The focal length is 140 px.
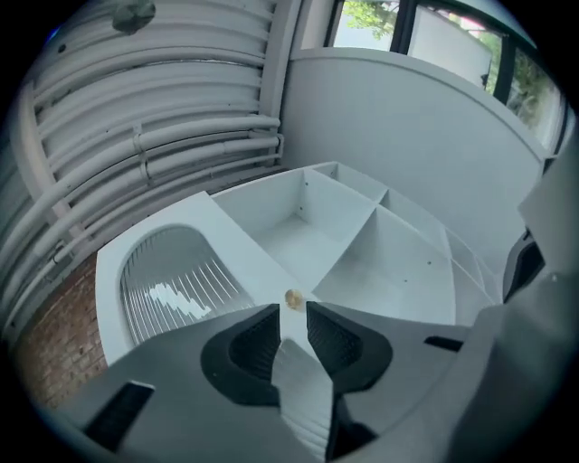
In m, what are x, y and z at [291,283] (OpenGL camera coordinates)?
(0.000, -0.070, -0.177)

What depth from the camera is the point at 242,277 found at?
0.167 m

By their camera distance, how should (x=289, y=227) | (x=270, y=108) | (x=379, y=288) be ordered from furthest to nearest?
(x=270, y=108)
(x=289, y=227)
(x=379, y=288)

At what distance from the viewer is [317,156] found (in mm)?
1073

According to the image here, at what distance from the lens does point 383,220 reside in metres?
0.413

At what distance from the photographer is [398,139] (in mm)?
630

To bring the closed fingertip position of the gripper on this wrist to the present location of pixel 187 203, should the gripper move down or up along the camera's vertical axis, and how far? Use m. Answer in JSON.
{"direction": "up", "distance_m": 0.115}

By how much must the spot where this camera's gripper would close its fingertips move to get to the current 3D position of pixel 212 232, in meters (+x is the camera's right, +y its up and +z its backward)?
(-0.139, 0.052, -0.096)

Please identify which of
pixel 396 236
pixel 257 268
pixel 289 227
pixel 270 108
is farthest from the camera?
pixel 270 108

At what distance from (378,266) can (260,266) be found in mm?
515

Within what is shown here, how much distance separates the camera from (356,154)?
0.856 m

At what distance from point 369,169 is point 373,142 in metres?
0.191

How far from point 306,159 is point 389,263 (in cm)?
108.0

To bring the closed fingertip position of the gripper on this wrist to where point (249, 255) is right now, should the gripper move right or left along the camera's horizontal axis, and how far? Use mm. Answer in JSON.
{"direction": "left", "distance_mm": 72}

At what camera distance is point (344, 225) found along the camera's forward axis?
52.8 centimetres

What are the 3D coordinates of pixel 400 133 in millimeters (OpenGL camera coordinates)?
(675, 614, -603)

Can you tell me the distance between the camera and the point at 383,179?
815 mm

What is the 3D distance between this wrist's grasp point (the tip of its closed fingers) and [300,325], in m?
0.068

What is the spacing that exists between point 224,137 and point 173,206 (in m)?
1.201

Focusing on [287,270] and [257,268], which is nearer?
[257,268]

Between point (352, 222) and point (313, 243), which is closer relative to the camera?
point (352, 222)

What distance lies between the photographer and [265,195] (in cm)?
45.6

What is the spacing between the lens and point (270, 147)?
107.7cm

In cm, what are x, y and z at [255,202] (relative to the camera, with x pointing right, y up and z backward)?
(-12.0, 9.9, -43.9)

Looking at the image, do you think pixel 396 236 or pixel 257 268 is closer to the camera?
pixel 257 268

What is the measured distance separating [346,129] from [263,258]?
108.6cm

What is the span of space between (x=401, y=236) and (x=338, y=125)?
3.023ft
